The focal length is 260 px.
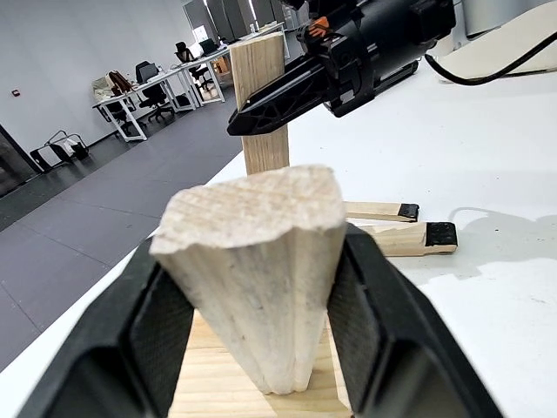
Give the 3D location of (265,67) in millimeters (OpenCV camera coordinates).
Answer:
(-8, -109, 189)

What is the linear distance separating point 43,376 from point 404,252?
0.280 metres

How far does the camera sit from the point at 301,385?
162mm

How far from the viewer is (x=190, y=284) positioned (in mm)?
70

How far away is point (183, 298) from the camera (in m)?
0.075

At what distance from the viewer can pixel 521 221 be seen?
0.879 feet

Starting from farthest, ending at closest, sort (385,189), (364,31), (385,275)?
(385,189)
(364,31)
(385,275)

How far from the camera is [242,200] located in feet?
0.229

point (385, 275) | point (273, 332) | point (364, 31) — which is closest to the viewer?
point (385, 275)

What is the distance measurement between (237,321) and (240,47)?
18.2 cm

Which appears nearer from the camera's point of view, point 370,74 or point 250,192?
point 250,192

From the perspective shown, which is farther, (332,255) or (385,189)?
(385,189)

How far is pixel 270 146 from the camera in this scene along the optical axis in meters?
0.211

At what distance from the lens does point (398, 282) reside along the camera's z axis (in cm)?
6.2

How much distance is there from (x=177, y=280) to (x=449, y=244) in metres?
0.266

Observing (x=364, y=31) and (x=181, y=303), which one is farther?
(x=364, y=31)

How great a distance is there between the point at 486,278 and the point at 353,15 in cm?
23.5

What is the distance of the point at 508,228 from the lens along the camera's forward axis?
265mm

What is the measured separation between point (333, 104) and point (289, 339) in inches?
5.79

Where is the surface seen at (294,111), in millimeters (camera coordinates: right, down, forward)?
(13, -80, 193)

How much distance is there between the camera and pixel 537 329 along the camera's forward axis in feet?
0.633

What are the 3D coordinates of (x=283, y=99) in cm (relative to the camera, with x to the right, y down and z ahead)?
(0.5, -8.6, 18.8)

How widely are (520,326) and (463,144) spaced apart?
29.7 cm
